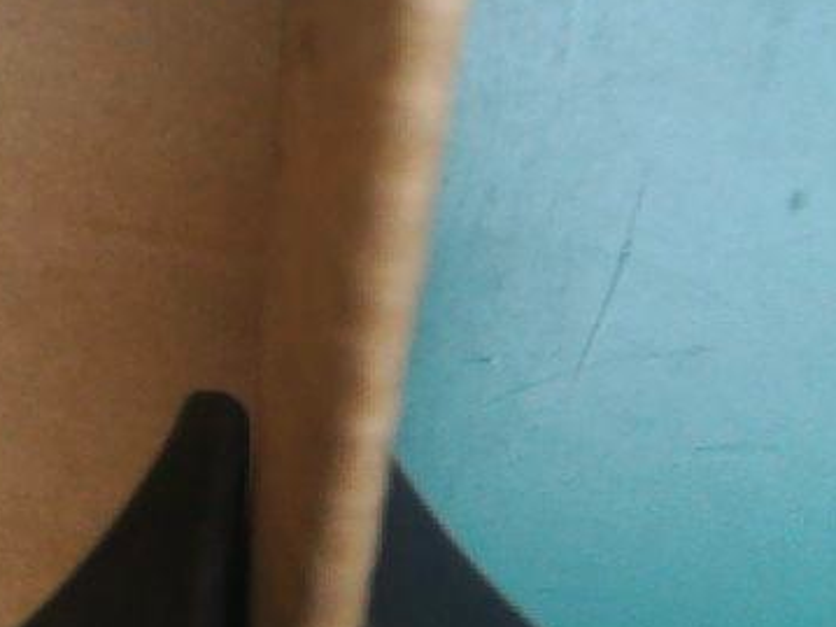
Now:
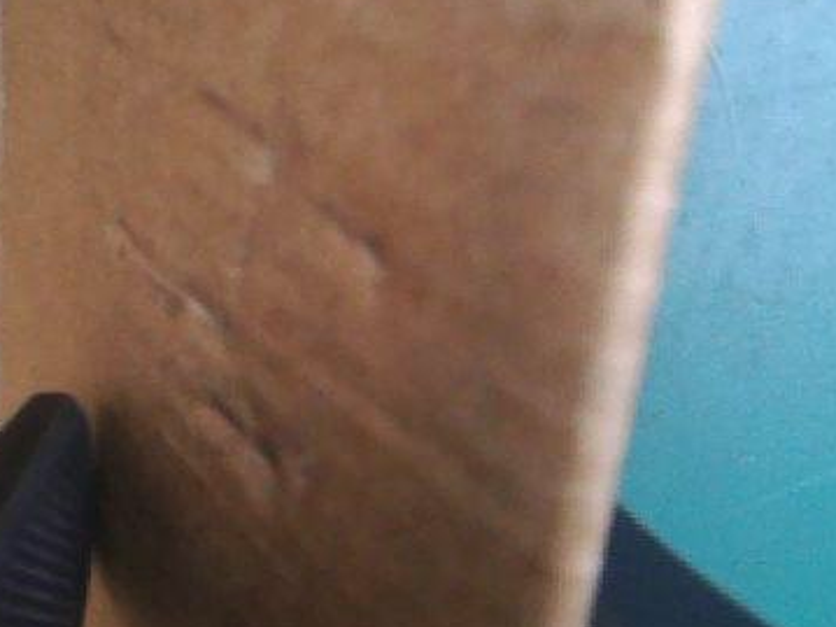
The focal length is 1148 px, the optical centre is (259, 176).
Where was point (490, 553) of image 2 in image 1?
on the gripper
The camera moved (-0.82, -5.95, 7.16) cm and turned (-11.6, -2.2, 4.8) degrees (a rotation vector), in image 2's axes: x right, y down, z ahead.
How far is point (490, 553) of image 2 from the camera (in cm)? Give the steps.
Same point in image 1: it moves with the camera, so can't triangulate
Estimated depth ≈ 7.5 cm
